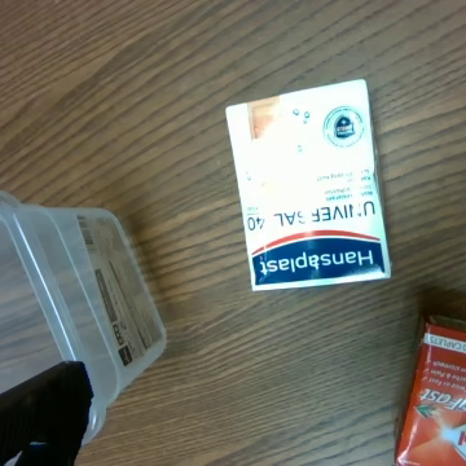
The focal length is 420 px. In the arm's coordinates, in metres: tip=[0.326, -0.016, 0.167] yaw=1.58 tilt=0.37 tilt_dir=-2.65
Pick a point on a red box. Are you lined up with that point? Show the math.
Red box: pixel (447, 435)
Where the gripper would land: (329, 269)
Gap right in the picture: about 0.067 m
Gap up in the picture: about -0.094 m
Picture right, in the arm's axes = (cos(yaw), sin(yaw)) = (cos(1.58), sin(1.58)) = (-0.009, 1.000)
Picture up, in the arm's axes = (-sin(yaw), cos(yaw)) = (-1.000, -0.009)
Move = gap right * picture right + gap up * picture up = 0.067 * (-0.009, 1.000) + (-0.094) * (-1.000, -0.009) = (0.093, 0.068) m
Target = tip + move = (0.326, -0.016) + (0.093, 0.068) = (0.419, 0.052) m
Length of the move = sqrt(0.093^2 + 0.068^2) = 0.115 m
Lined up (within 0.02 m)? 0.115 >= 0.02, so no
